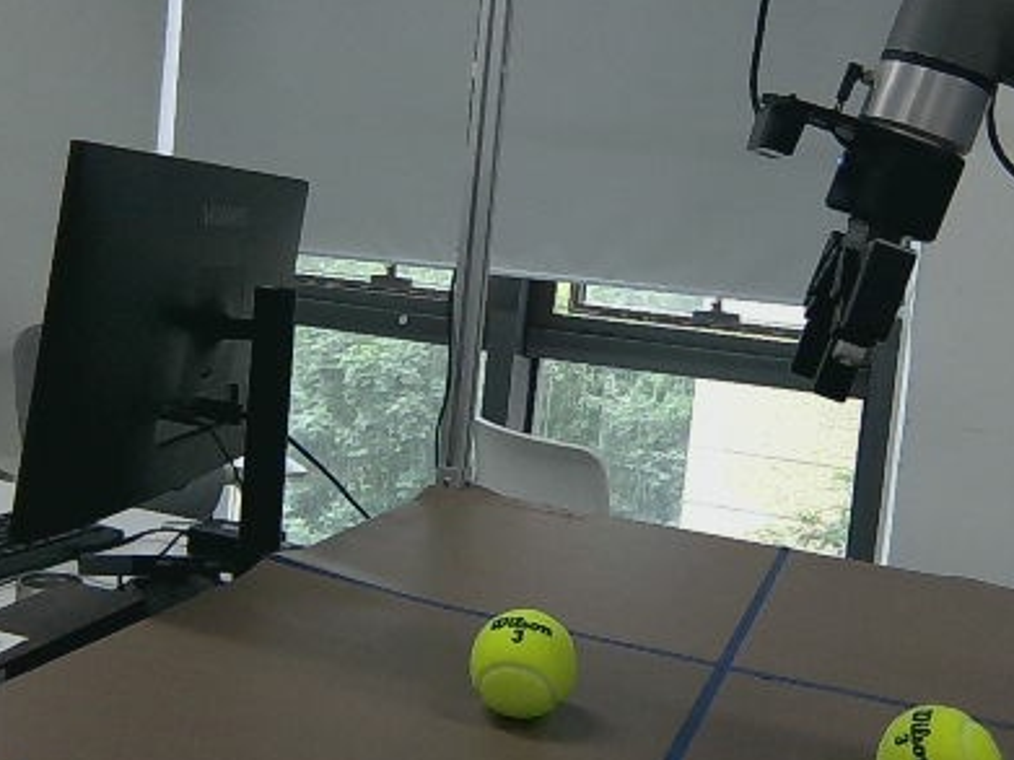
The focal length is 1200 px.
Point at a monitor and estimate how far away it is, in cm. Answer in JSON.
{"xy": [159, 385], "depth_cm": 109.5}
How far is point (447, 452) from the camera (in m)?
1.420
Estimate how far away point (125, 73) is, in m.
2.710
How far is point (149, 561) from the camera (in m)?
1.179
